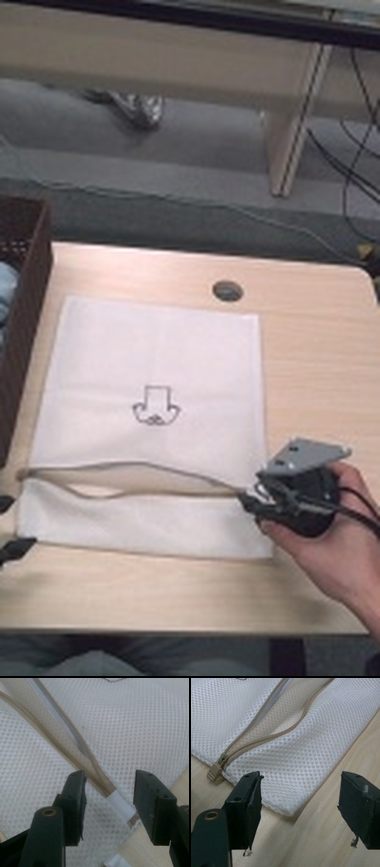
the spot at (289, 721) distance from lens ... 20 cm
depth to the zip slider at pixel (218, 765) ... 15 cm
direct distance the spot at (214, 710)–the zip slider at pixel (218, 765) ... 9 cm
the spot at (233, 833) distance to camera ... 7 cm
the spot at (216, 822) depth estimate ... 6 cm
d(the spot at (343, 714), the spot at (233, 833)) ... 18 cm
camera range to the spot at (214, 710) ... 21 cm
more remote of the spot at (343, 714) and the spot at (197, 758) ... The spot at (343, 714)
